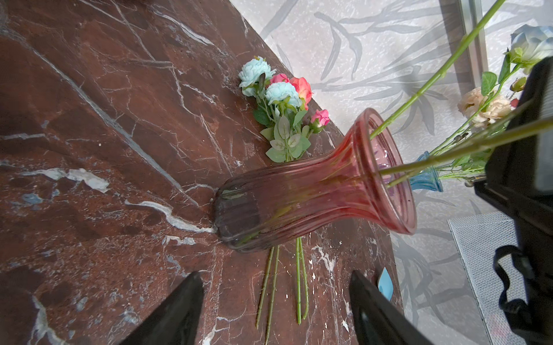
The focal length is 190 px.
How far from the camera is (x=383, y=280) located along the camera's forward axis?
57.3 cm

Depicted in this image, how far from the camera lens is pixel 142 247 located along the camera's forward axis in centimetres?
20.2

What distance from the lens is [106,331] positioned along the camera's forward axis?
16.7 centimetres

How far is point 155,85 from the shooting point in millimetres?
263

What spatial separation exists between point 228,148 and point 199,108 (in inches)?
2.83

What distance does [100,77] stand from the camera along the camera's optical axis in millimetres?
219

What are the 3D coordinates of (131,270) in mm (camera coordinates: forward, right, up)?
(190, -141, -90)

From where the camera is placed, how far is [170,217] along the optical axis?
0.229 metres

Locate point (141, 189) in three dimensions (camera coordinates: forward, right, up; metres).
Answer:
(0.216, -0.150, -0.019)

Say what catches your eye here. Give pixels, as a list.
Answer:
- ribbed pink glass vase (299, 197)

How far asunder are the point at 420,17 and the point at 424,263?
753 millimetres

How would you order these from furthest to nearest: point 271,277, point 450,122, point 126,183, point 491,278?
point 450,122 → point 491,278 → point 271,277 → point 126,183

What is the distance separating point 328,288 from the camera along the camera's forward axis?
0.401 m

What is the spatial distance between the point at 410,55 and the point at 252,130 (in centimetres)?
50.2

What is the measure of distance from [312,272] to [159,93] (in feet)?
1.262

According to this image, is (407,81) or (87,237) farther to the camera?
(407,81)

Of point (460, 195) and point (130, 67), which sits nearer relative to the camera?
point (130, 67)

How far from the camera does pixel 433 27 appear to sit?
0.483 metres
